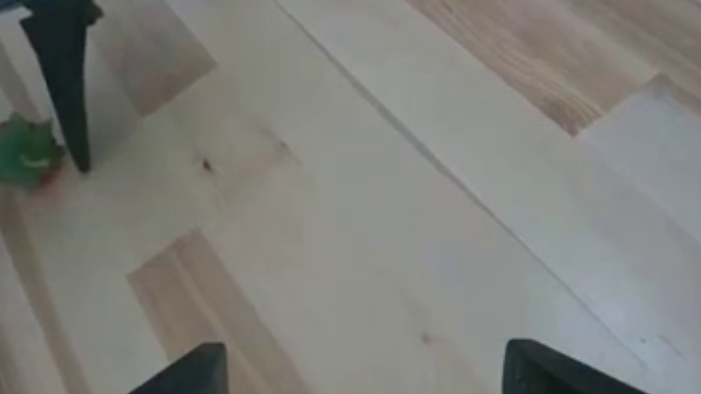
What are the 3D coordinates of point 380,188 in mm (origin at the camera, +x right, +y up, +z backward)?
(12, 3, -273)

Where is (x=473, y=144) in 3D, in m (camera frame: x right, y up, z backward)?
(0.049, 0.021, -0.274)

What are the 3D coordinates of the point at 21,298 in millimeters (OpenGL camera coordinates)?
(-150, -46, -286)

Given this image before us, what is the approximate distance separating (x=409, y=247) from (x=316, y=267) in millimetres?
38

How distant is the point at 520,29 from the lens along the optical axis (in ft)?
0.984

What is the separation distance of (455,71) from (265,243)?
0.366 feet

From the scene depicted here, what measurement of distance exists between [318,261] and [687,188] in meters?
0.138

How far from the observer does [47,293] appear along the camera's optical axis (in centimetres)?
28.3

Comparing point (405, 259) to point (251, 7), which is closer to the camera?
point (405, 259)

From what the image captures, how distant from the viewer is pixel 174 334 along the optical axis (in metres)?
0.259

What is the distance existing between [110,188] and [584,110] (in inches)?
8.34

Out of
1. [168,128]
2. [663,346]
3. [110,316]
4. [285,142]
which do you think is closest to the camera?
[663,346]

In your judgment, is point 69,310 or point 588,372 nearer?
point 588,372

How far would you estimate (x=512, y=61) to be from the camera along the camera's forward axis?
292 millimetres

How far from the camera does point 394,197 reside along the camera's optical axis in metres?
0.270

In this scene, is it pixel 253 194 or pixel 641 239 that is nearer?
pixel 641 239

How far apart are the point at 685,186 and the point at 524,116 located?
6.6 centimetres

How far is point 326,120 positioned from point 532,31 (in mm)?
97

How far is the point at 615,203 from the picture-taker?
0.813 feet

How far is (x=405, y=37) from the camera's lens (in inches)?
12.31

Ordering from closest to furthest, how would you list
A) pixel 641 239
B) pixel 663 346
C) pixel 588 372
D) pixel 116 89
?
pixel 588 372 → pixel 663 346 → pixel 641 239 → pixel 116 89

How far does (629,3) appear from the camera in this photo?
0.293 metres

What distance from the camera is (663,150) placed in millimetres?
255
